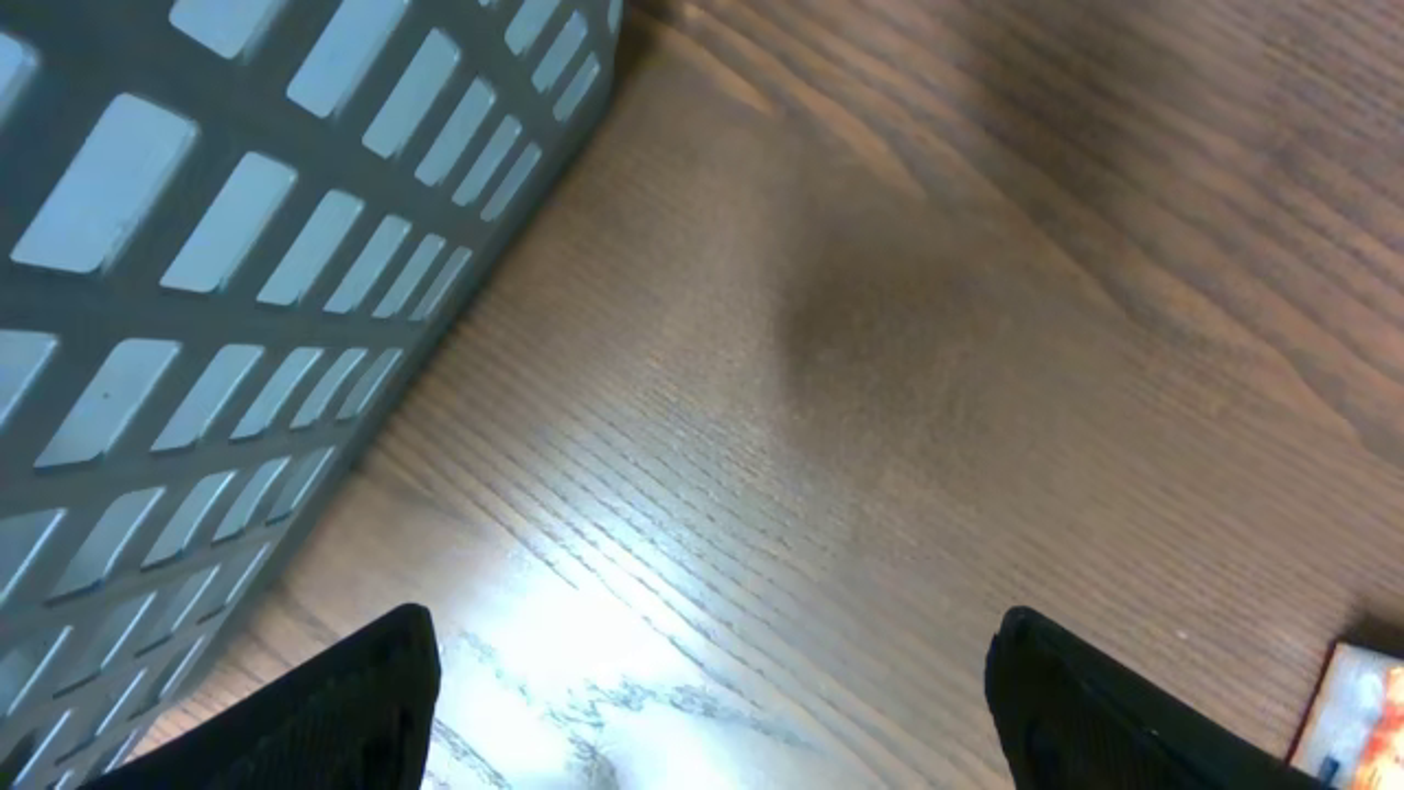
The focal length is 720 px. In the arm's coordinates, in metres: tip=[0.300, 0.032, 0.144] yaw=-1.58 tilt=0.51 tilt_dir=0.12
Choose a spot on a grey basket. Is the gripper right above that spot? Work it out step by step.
Grey basket: at (286, 156)
Going straight down, the gripper lands at: (732, 513)
Error right in the image: about -0.072 m
Error up in the image: about 0.074 m
Image right, in the arm's axes = (cos(yaw), sin(yaw)) = (cos(-1.58), sin(-1.58)) = (-0.009, -1.000)
Image up, in the arm's axes = (-sin(yaw), cos(yaw)) = (1.000, -0.009)
Move = error right * image right + error up * image up = -0.072 * (-0.009, -1.000) + 0.074 * (1.000, -0.009) = (0.075, 0.071) m
New position = tip + move = (0.300, 0.032) + (0.075, 0.071) = (0.375, 0.103) m
Distance to move = sqrt(0.075^2 + 0.071^2) = 0.103 m
Lined up (within 0.02 m)? 0.103 >= 0.02, so no
